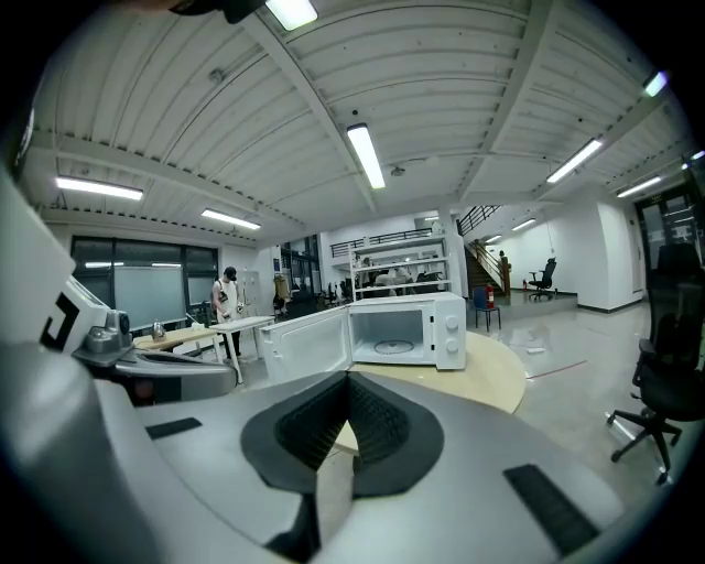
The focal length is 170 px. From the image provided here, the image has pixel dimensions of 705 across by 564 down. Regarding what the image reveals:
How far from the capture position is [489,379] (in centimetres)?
38.6

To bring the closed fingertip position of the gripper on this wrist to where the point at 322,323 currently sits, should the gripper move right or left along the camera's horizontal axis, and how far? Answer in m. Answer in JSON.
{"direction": "left", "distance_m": 0.083}

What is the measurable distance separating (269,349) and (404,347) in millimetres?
542

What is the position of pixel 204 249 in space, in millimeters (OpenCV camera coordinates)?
(-3963, -1130, 3656)

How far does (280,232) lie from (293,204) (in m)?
1.486

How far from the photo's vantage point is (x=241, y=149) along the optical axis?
1.481m

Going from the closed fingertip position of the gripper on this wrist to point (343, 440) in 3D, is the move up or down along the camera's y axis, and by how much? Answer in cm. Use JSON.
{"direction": "down", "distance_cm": 28.1}

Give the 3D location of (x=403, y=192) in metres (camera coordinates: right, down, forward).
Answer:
(1.123, -2.031, 3.056)

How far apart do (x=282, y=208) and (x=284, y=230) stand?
1091mm

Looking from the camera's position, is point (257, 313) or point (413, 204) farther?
point (257, 313)

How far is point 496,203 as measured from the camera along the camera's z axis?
8.903 feet

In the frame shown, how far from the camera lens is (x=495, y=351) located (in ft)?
1.749

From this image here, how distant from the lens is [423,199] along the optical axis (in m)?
3.296

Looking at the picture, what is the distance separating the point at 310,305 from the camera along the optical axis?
244.6cm

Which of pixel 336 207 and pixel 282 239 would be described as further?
pixel 282 239

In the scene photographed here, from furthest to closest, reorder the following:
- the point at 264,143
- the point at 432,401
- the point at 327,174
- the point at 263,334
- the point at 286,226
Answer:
the point at 286,226
the point at 327,174
the point at 264,143
the point at 263,334
the point at 432,401

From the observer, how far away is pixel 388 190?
2.955 m

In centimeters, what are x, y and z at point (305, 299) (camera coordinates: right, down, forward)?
(-65.1, 12.7, 244.7)

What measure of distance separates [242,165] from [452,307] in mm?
2861

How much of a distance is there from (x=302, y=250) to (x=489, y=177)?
5.027 meters

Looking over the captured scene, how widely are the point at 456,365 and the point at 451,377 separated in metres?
0.052

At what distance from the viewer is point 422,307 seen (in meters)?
0.560

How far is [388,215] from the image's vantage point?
11.946 feet

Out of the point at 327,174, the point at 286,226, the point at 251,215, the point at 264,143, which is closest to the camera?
the point at 264,143

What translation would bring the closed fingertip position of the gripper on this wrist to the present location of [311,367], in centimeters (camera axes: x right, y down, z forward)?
(-10.9, 18.2, 37.2)

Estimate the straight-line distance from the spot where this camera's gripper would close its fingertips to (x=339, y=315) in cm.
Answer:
52.9

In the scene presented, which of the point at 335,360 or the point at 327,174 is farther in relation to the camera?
the point at 327,174
